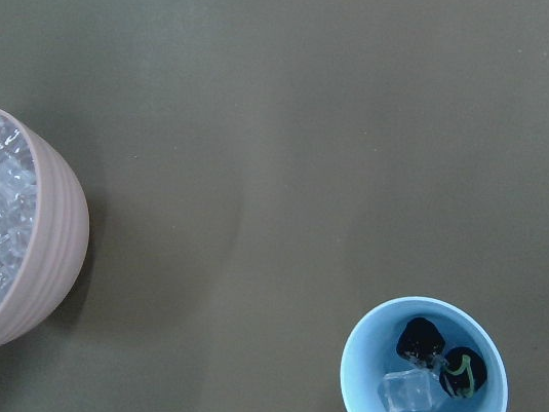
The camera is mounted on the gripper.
Operator: Please compare pixel (409, 119) and pixel (504, 394) and say which is nearer to the camera.
Robot: pixel (504, 394)
Operator: how far away is pixel (139, 10) from pixel (245, 77)
(Unit: millimetres)
Robot: 158 millimetres
Operator: Okay, pixel (543, 177) versus pixel (130, 77): which one's closer to the camera?
Robot: pixel (543, 177)
Operator: Estimate the camera's range to pixel (245, 77). (Unit: millimetres)
Robot: 404 millimetres
Operator: How much farther from the viewer is pixel (139, 10) than pixel (379, 198), in millimetres?
Robot: 145 millimetres
Operator: Report the point-to-point distance between pixel (504, 394) and pixel (130, 77). (Unit: millimetres)
Robot: 404 millimetres
